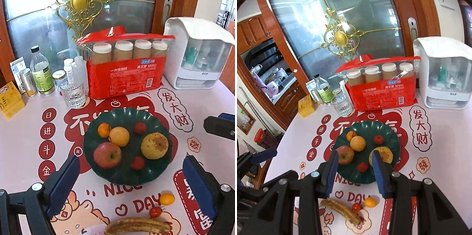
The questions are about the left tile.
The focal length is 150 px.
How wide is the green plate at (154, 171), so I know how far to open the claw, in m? 0.239 m
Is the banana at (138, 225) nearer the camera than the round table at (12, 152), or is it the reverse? the banana
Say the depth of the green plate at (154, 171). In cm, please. 34.6 cm
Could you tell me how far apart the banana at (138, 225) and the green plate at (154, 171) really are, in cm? 14.4 cm
